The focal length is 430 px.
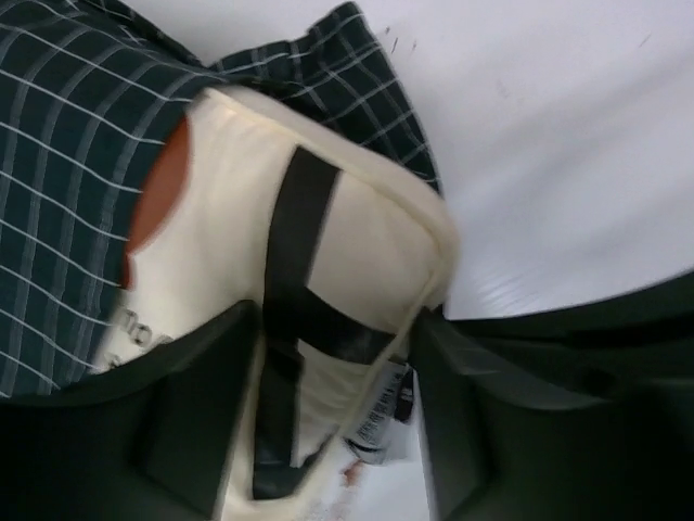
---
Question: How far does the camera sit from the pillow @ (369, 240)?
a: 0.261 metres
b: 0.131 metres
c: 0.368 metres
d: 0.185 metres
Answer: b

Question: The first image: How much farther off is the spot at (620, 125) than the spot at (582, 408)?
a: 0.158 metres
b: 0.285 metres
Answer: b

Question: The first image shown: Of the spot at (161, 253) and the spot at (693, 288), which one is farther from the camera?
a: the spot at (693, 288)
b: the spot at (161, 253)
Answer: b

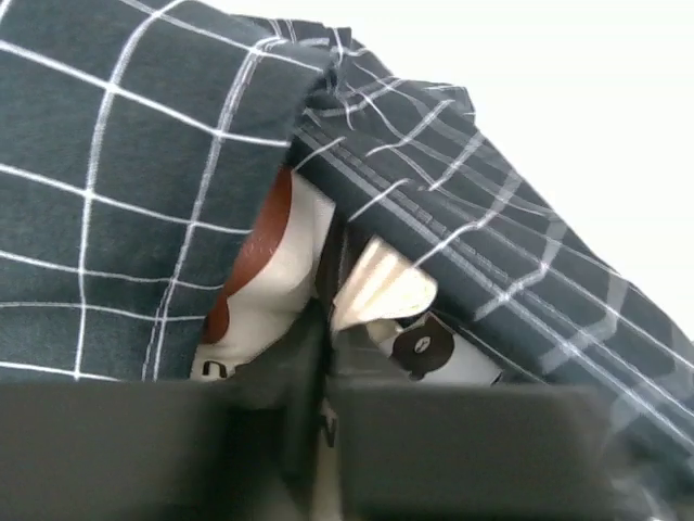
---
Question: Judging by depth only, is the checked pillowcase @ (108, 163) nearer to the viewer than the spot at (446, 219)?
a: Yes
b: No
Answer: a

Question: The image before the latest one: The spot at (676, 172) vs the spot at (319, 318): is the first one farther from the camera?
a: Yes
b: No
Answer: a

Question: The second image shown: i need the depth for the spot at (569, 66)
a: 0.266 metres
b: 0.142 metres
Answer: a

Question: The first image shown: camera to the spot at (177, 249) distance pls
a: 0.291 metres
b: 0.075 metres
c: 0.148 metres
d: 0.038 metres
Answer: c

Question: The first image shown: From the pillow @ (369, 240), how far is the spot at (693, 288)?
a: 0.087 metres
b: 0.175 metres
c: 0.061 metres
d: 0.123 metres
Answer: a

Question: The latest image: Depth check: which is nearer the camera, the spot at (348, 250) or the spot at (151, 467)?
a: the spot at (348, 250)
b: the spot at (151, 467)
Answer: b

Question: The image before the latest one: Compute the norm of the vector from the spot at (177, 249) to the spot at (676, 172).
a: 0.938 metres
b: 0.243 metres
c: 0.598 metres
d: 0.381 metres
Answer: d

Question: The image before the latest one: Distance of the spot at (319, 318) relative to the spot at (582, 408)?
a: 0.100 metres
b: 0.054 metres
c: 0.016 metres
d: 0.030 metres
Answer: a

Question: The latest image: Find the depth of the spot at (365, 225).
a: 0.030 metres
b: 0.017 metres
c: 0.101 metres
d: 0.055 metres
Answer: c

